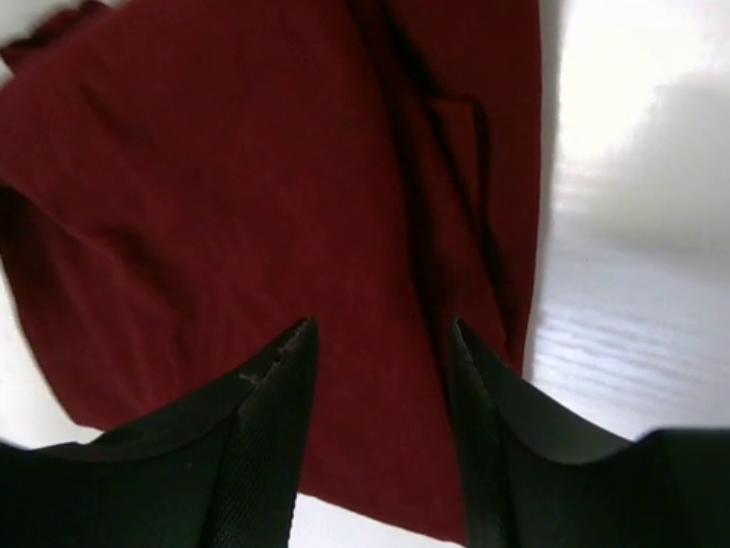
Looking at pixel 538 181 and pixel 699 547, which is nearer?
pixel 699 547

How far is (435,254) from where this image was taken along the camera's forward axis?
7.17 inches

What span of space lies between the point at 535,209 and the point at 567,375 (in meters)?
0.06

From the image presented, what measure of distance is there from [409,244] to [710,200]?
0.277 ft

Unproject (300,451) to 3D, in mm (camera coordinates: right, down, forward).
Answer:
(-14, 38, 125)

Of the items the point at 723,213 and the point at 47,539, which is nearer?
the point at 47,539

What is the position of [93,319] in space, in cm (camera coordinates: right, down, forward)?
(-12.5, 2.1, 27.3)

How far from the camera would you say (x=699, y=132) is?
0.445 feet

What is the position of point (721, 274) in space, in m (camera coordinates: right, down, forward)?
(0.093, 0.000, 0.143)

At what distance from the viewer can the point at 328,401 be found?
21.8 cm

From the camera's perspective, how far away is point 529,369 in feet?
0.61

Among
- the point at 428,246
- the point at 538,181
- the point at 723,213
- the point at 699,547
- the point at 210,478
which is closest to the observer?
the point at 699,547

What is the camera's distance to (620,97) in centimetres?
14.4

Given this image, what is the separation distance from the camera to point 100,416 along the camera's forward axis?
0.984 feet

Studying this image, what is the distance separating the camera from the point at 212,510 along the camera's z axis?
2.80 inches

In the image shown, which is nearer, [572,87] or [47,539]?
[47,539]

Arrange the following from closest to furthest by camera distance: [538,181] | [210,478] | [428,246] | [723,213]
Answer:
[210,478], [723,213], [538,181], [428,246]

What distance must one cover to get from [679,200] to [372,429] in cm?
12.8

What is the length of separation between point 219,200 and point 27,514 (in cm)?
17.6

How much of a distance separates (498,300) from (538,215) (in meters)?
0.03

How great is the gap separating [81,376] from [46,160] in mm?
120

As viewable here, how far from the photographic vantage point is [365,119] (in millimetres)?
168

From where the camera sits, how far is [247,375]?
0.348 feet
